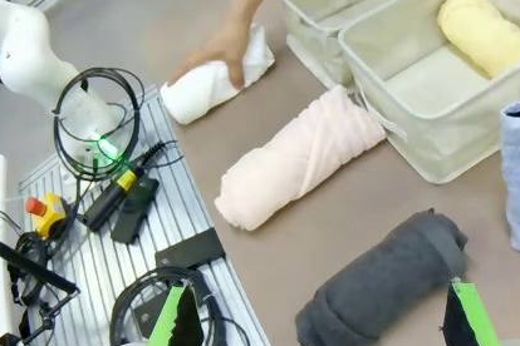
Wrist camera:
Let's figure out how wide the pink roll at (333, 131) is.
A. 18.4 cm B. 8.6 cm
B.
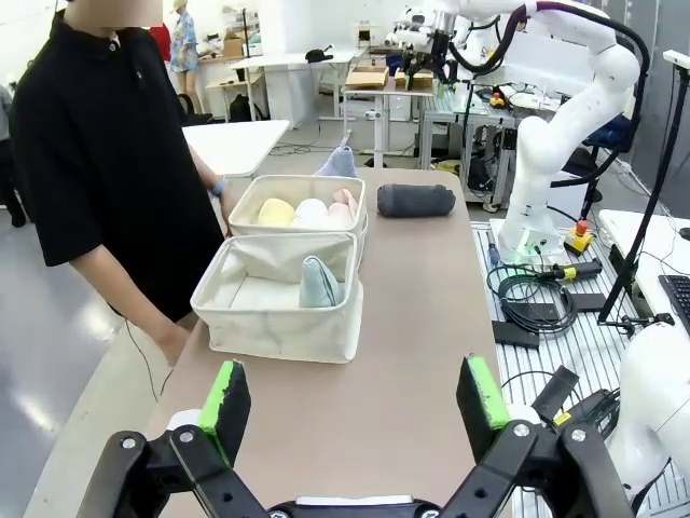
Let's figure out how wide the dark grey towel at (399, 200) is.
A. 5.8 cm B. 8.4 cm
B.
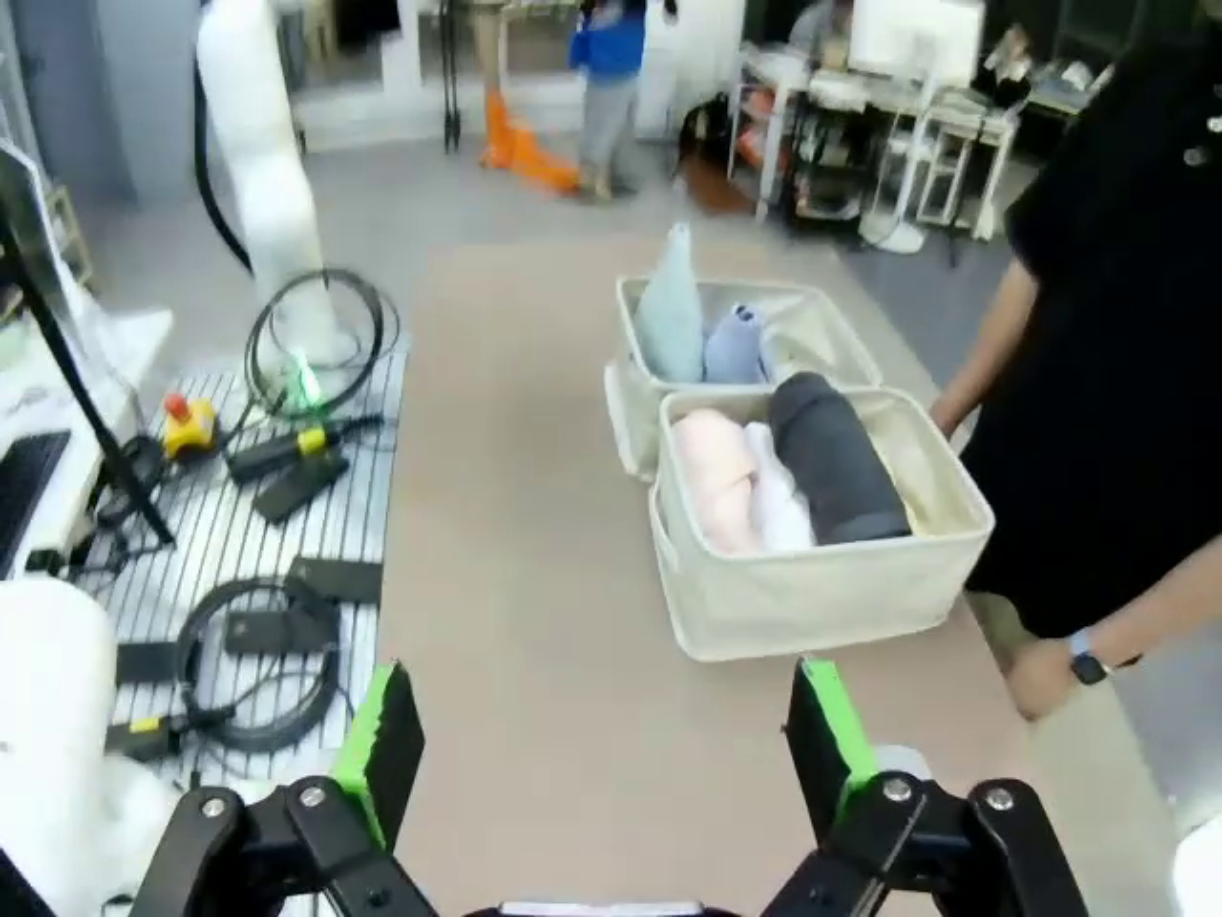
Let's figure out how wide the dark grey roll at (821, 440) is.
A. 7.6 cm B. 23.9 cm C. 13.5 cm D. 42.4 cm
A.
